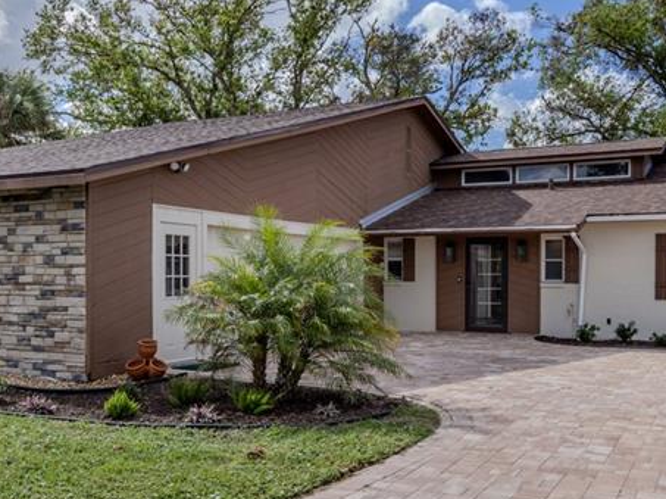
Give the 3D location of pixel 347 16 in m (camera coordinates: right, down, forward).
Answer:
(0.73, -9.24, 28.25)

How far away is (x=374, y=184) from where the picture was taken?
1695 centimetres

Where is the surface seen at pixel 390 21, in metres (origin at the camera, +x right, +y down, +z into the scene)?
(2.47, -9.25, 28.65)

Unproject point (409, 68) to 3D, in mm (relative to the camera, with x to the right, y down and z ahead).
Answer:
(3256, -7369, 28619)

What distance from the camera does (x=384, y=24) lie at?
28622mm

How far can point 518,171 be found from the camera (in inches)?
744

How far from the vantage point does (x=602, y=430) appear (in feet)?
21.7

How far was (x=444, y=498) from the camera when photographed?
15.7 feet

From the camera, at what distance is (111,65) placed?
27921 mm

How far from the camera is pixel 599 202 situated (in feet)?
50.6

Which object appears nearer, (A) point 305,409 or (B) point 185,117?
(A) point 305,409

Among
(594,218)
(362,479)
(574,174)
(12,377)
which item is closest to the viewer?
(362,479)

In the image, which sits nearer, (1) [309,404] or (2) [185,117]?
(1) [309,404]

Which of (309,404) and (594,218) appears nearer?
(309,404)

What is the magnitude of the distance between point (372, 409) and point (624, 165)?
12.5m

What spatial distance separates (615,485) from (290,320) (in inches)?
145

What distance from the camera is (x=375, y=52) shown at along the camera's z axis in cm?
2870

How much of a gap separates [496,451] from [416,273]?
11.0m

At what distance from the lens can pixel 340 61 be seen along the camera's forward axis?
28660 mm

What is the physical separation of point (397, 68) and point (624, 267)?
16.4 m

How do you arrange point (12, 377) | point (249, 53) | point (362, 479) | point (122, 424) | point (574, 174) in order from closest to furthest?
point (362, 479)
point (122, 424)
point (12, 377)
point (574, 174)
point (249, 53)

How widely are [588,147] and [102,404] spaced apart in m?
14.0

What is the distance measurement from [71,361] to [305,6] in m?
21.5
